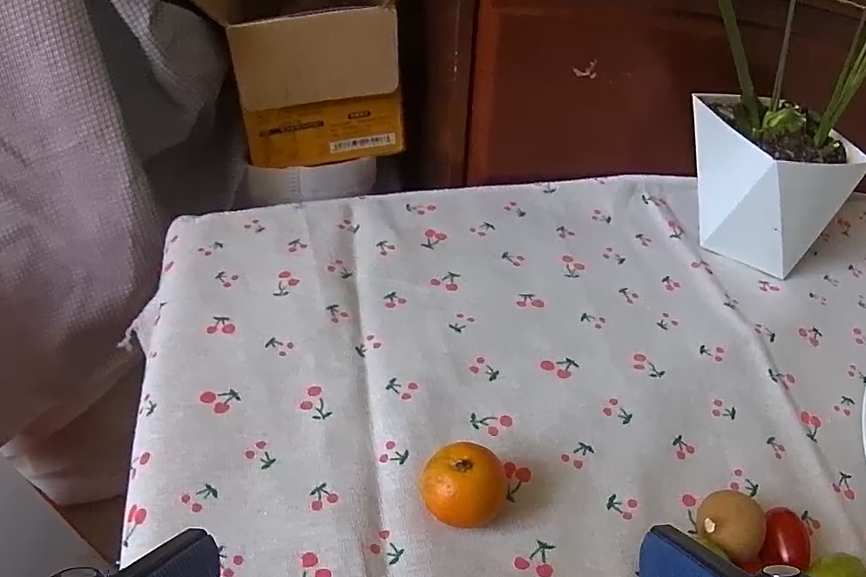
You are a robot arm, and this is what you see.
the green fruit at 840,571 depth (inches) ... 7.9
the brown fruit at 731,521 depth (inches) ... 8.6
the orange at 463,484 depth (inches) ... 8.9
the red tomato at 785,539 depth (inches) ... 8.7
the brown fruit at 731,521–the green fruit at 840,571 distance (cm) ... 4.9
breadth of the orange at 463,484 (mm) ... 32
